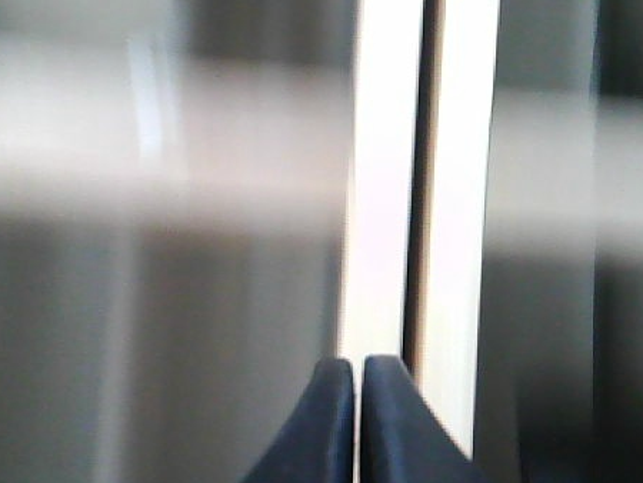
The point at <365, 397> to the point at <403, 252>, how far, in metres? 0.168 meters.
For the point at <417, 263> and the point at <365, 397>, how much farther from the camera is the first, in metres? 0.164 meters.
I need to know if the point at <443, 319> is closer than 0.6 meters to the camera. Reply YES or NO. YES.
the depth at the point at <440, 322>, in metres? 0.260 meters.
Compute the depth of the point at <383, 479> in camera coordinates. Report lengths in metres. 0.080 meters.
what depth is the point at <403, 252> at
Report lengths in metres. 0.264 meters.
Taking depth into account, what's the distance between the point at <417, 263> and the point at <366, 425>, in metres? 0.172 meters.
